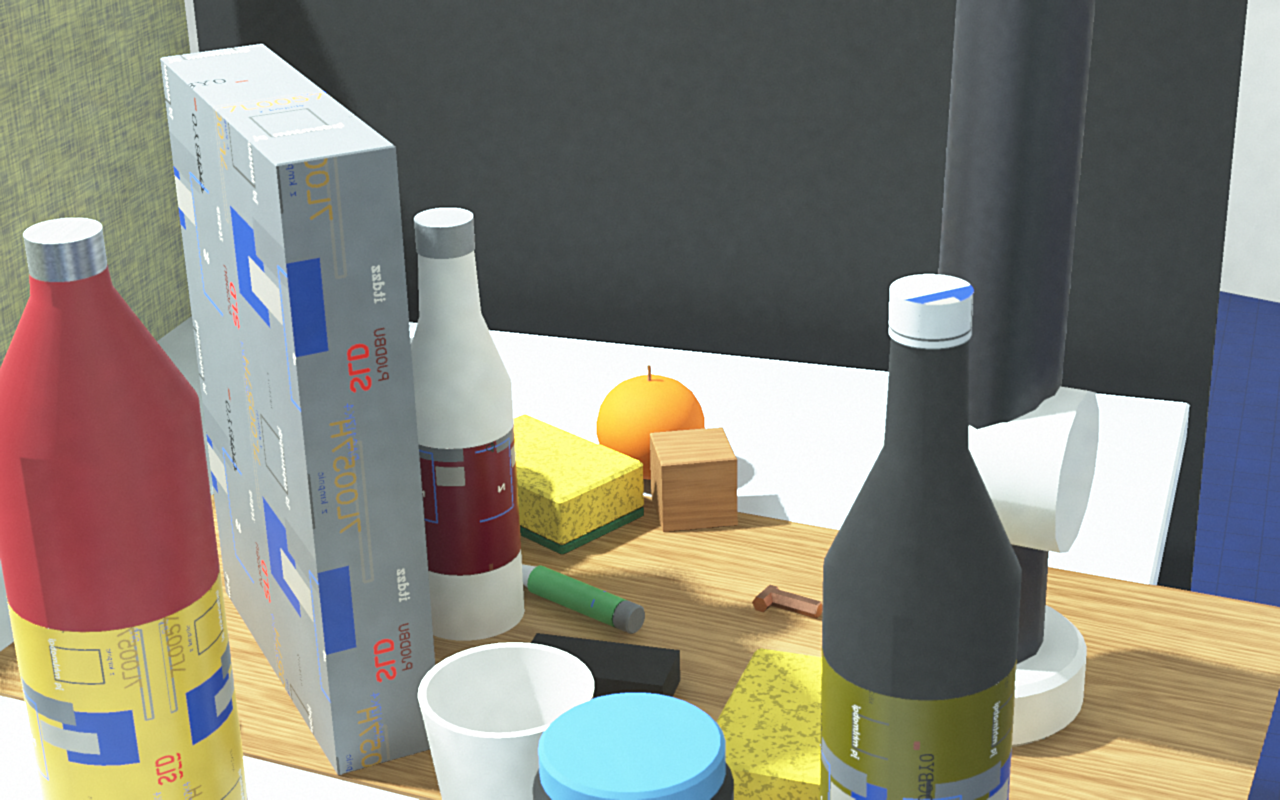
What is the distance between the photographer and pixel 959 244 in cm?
94.7

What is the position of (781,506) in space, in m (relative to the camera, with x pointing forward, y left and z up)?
(1.257, -0.086, -0.065)

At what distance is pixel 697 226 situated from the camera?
1.504 metres

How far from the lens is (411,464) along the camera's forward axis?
37.72 inches

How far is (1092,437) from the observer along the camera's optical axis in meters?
1.000

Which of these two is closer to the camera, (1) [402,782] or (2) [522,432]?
(1) [402,782]

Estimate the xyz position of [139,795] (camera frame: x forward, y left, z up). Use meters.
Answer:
(0.868, 0.210, -0.166)

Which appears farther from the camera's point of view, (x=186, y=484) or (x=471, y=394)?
(x=471, y=394)

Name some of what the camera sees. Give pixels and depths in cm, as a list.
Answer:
- cube [694, 479]: 121.3 cm
- box [307, 391]: 92.1 cm

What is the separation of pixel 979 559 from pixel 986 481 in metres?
0.199

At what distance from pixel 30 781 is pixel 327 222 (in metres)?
0.330

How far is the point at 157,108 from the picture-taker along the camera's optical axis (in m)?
1.490

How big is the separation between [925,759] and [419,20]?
0.873m

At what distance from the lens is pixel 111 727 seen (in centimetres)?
85.3

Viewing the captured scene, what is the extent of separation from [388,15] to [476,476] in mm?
550

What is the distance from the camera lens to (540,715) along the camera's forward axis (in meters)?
0.942

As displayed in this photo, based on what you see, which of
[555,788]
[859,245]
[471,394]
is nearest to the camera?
[555,788]

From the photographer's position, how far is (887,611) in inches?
30.18
